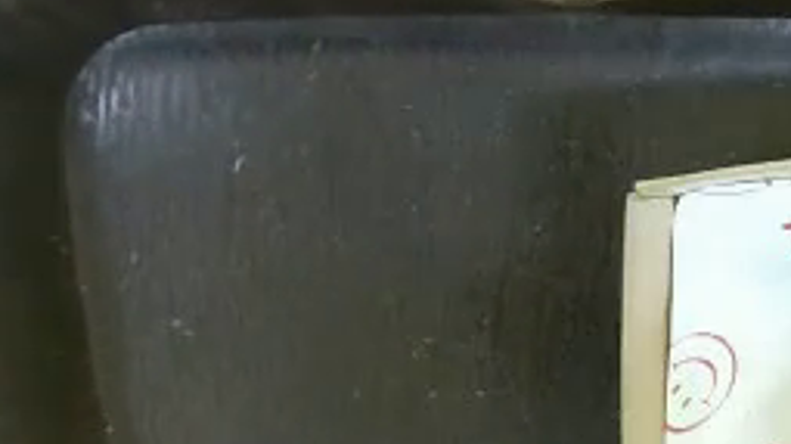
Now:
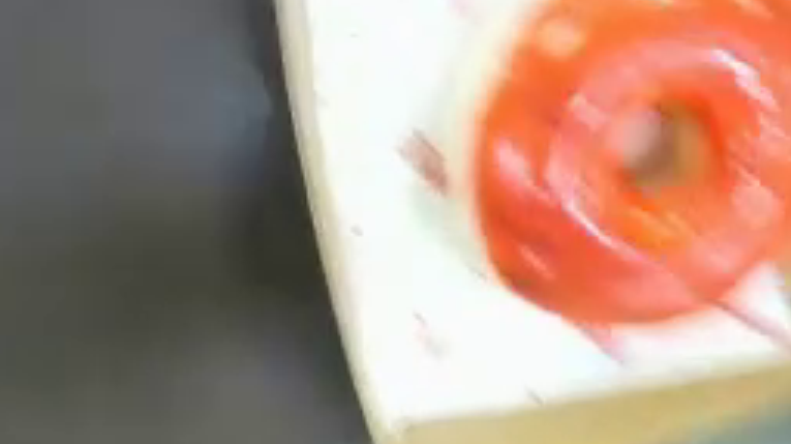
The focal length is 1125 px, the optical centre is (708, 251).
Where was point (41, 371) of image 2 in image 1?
out of view
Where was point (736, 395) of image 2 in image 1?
out of view
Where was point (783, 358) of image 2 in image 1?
out of view
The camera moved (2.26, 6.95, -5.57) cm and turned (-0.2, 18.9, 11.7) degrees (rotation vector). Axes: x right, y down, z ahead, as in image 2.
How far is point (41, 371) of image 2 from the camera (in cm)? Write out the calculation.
In image 1: out of view, so can't triangulate
Depth ≈ 23.5 cm
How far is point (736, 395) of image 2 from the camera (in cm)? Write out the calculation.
In image 1: out of view, so can't triangulate
Depth ≈ 28.8 cm
